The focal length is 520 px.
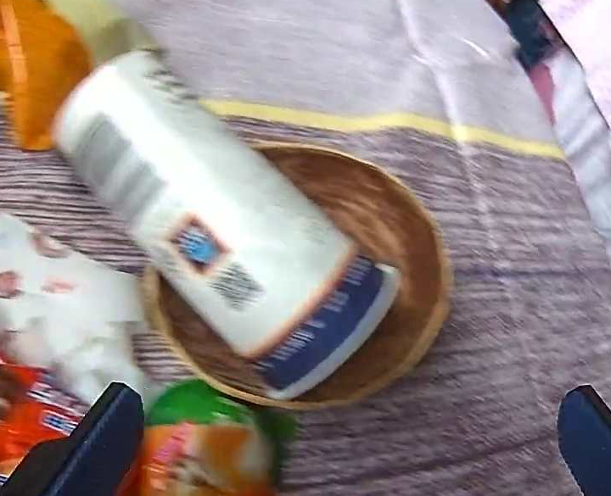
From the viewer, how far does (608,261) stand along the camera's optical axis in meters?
0.284

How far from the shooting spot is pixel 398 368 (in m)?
0.166

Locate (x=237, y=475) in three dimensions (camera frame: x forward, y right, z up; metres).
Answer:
(0.150, -0.022, -0.070)

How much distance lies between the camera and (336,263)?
0.494ft

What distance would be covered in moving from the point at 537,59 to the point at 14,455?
79.0cm

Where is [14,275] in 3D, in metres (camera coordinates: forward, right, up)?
(0.174, -0.110, -0.010)

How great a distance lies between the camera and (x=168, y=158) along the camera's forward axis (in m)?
0.140

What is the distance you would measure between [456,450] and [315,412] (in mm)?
63

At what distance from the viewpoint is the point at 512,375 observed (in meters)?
0.225

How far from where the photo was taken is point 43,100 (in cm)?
16.3

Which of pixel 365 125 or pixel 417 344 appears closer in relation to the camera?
pixel 417 344

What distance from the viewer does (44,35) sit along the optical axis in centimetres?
16.5

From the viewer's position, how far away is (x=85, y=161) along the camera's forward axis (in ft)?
0.479

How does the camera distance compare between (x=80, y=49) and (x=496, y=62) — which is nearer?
(x=80, y=49)

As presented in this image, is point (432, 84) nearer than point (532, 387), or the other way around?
point (532, 387)

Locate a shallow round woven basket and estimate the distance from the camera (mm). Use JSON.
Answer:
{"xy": [412, 240], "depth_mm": 191}

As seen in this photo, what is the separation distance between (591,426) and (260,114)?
0.206m

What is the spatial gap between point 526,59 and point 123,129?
2.455 feet
